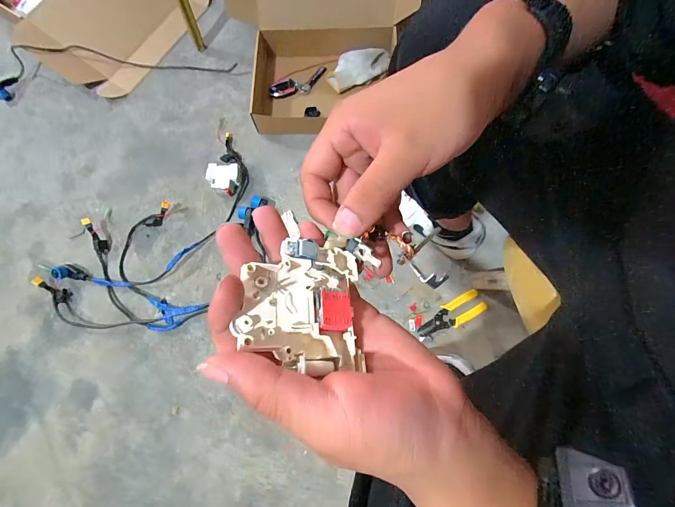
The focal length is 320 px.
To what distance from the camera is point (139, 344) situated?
72.1cm

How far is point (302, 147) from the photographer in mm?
832

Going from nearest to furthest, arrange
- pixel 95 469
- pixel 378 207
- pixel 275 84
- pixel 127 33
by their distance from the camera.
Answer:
pixel 378 207 → pixel 95 469 → pixel 275 84 → pixel 127 33

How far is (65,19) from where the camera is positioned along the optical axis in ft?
3.849

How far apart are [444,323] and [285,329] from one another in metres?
0.623

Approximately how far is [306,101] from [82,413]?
90.4cm

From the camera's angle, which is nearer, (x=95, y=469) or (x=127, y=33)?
(x=95, y=469)

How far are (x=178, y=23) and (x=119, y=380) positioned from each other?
950 millimetres

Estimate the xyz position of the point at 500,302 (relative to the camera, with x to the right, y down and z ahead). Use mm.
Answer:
(375, 113, 736)

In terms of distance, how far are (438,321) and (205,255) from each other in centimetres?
55.7

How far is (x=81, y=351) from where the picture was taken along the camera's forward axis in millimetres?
722

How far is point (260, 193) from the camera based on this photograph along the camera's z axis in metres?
0.809

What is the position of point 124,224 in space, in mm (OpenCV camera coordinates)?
(-535, -74, 809)

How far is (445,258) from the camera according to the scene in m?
0.764

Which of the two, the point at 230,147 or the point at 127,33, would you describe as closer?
the point at 230,147

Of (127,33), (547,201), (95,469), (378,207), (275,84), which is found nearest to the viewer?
(378,207)

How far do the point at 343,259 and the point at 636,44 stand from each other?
30.0 cm

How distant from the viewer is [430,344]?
708 mm

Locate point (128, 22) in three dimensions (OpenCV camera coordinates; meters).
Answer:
(-0.813, -0.900, 1.250)

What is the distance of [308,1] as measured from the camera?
3.748 feet

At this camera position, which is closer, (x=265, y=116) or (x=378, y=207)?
(x=378, y=207)

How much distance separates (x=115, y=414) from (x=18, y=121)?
758 millimetres

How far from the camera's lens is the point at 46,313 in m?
0.748
